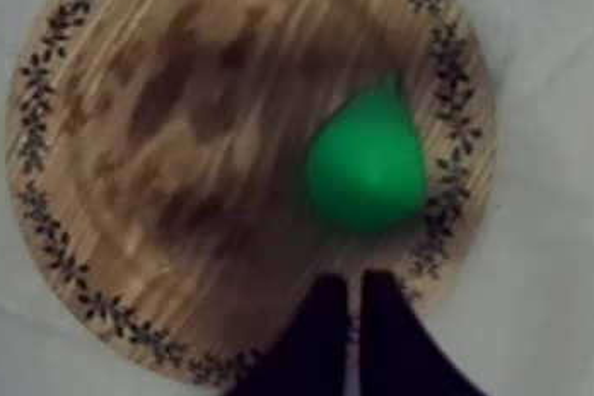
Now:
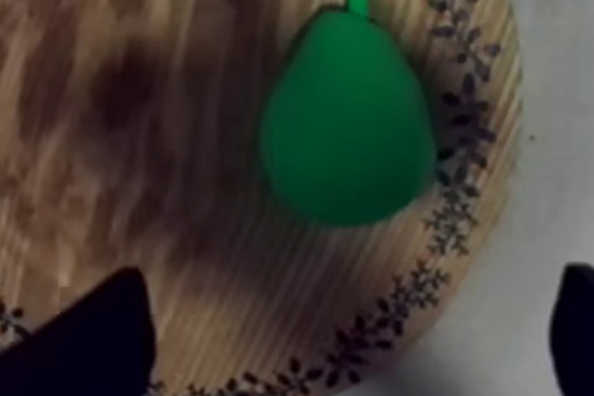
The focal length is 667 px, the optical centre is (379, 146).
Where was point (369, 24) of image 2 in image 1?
[394, 102]
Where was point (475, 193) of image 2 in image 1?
[449, 234]
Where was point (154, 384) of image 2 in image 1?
[178, 347]
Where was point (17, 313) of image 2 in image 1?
[83, 268]
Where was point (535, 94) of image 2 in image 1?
[505, 174]
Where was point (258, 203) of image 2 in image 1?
[293, 218]
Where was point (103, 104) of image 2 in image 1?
[196, 125]
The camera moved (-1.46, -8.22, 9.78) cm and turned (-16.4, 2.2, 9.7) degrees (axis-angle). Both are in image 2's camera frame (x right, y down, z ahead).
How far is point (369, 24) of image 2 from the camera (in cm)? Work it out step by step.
In image 1: (394, 102)
Lens distortion: small
Corrected for the turn = (394, 102) rotated by (16.4, -2.2, -9.7) degrees = (343, -98)
Disparity in y = -98 − 24 = -122 px
Pixels from centre = -98 − 146 = -244 px
Depth = (focal length × move down − pixels from centre × move ahead) ÷ disparity = (667 × (-8.22) − (-244) × 9.78) ÷ (-122) = (-5482.74 − (-2386.32)) ÷ (-122) = -3096.42 ÷ (-122) = 25.4 cm
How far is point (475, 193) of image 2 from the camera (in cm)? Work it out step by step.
In image 1: (449, 234)
Lens distortion: small
Corrected for the turn = (449, 234) rotated by (16.4, -2.2, -9.7) degrees = (421, 32)
Disparity in y = 32 − 193 = -161 px
Pixels from centre = 32 − 146 = -114 px
Depth = (focal length × move down − pixels from centre × move ahead) ÷ disparity = (667 × (-8.22) − (-114) × 9.78) ÷ (-161) = (-5482.74 − (-1114.92)) ÷ (-161) = -4367.82 ÷ (-161) = 27.1 cm
